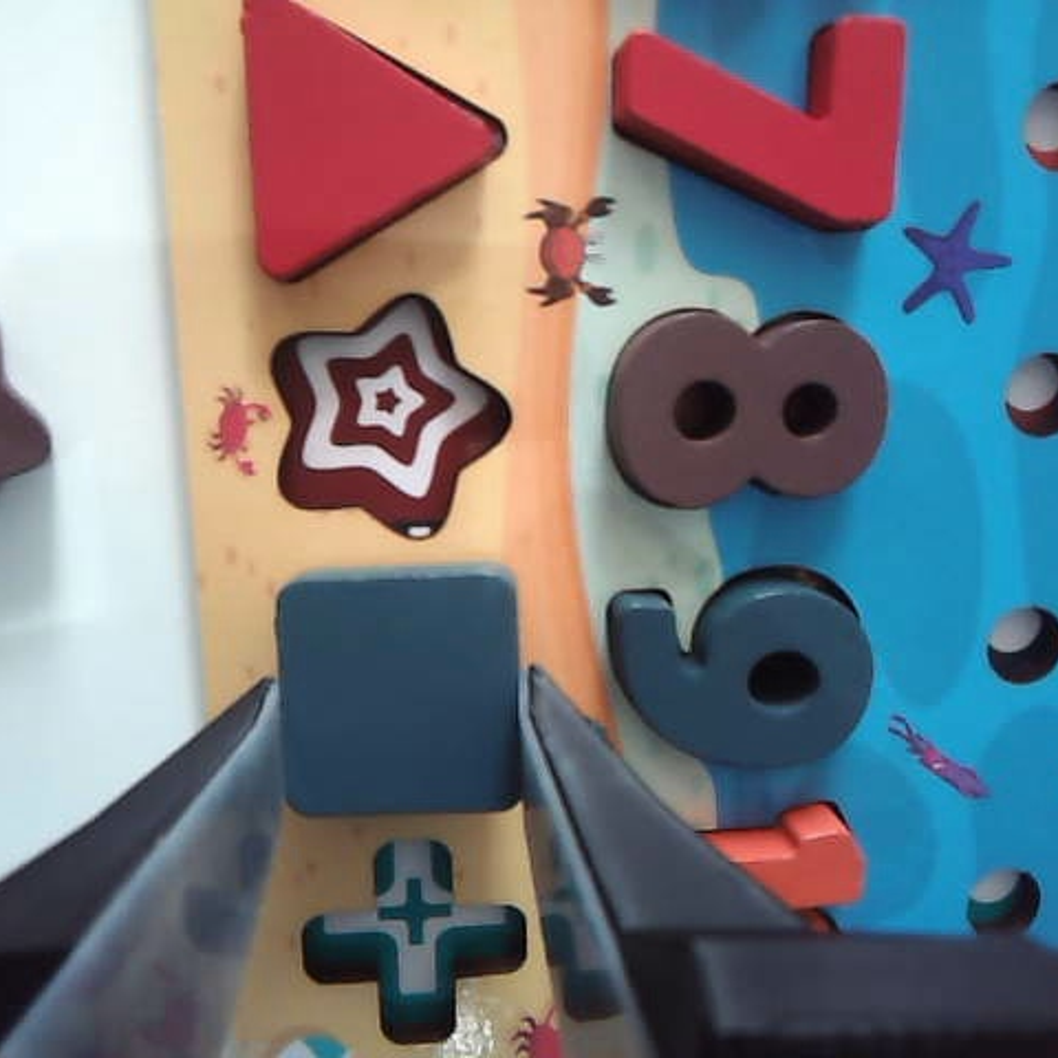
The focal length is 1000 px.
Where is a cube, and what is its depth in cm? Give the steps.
Location: (400, 688)
Endpoints: (395, 570), (402, 812)
Apparent size = √((402 − 395)² + (812 − 570)²) = 242 px
Physical size ≈ 3.3 cm
Depth = focal length × physical size / apparent size = 1000 × 3.3 / 242 = 13.6 cm
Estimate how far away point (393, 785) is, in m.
0.13
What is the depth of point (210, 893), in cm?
10.6
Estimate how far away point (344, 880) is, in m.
0.16
